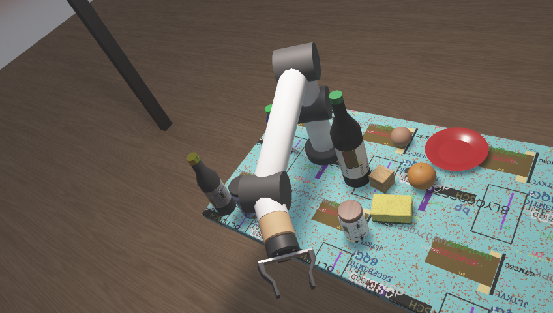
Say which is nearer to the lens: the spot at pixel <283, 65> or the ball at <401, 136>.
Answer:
The spot at pixel <283, 65>
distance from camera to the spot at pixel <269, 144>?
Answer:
0.913 m
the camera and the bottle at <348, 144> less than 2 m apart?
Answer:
Yes
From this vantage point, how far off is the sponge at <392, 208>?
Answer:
0.967 m
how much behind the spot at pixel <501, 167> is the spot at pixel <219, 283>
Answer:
0.777 m
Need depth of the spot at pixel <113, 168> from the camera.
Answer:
2.574 m
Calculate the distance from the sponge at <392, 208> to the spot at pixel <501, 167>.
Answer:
0.298 m
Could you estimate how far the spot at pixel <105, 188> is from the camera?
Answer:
2.466 m
